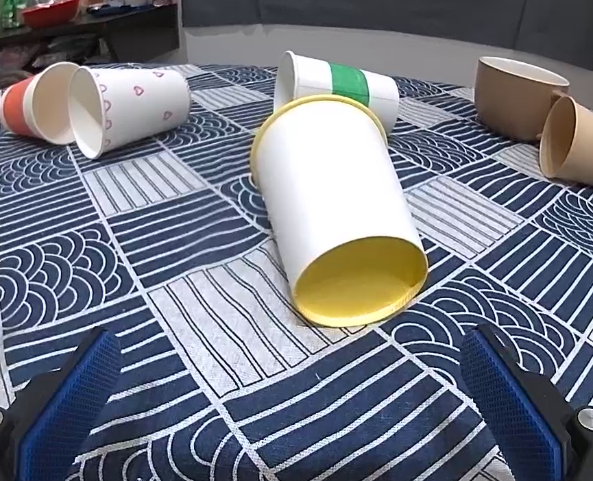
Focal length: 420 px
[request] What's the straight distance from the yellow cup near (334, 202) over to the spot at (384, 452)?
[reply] 3.6 inches
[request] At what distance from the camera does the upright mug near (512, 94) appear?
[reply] 13.3 inches
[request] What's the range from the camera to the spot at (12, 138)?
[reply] 13.8 inches
